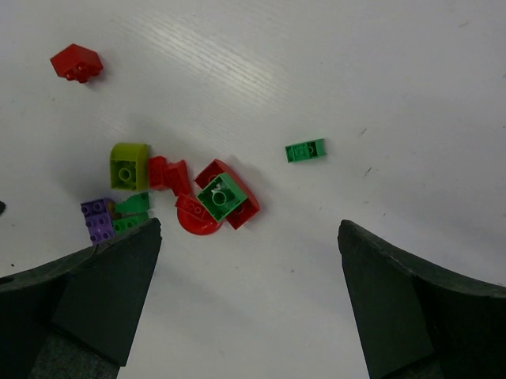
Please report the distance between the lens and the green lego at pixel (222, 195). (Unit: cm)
About 28.6 cm.
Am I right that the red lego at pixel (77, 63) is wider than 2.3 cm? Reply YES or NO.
YES.
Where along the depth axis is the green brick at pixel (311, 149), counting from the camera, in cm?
About 27.8 cm.
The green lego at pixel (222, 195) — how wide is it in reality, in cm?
About 3.4 cm.
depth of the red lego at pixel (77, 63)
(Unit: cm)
About 29.5 cm.
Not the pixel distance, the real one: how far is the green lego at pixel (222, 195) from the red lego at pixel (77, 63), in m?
About 0.190 m.
